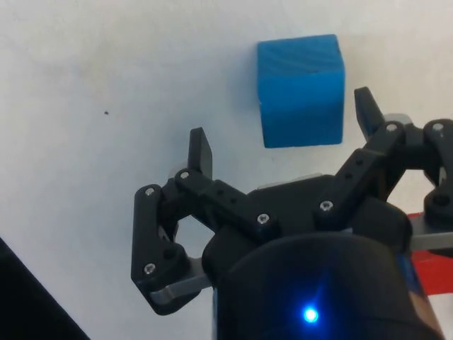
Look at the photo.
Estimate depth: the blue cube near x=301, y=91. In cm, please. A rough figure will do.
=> 24 centimetres
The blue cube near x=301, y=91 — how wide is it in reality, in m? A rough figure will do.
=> 0.05 metres
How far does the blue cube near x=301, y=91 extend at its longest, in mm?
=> 68 millimetres
